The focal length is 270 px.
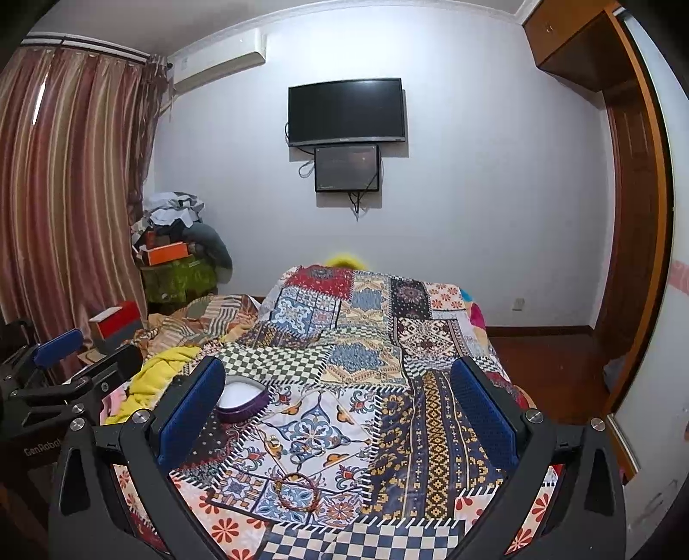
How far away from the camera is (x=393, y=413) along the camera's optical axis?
397 mm

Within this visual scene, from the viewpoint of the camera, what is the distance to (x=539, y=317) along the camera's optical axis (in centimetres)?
157.1

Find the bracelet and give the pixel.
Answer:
[297,492]

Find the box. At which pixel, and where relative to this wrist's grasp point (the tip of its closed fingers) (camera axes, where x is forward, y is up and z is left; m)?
(241, 399), offset (0.289, -0.164, 0.165)

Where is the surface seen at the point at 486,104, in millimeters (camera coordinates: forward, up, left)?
(1210, 1160, -971)

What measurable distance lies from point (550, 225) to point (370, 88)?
1492 millimetres

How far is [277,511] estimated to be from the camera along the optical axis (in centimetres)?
22.8

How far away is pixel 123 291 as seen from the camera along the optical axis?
4.803ft

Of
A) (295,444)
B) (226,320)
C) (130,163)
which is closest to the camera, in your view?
(295,444)

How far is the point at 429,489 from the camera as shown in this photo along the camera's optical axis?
216 mm

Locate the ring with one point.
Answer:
[274,443]

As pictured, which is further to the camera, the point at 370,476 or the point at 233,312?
the point at 233,312

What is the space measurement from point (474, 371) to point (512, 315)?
1.96m

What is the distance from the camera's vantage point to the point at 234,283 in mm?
1973

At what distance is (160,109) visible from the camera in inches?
63.15

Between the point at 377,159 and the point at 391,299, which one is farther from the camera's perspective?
the point at 377,159

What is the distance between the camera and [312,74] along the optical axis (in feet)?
4.50

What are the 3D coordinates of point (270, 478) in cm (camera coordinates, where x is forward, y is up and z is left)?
(28.3, -26.2, 8.8)

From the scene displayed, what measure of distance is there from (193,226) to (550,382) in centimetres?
250.1

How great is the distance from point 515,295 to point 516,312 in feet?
0.44
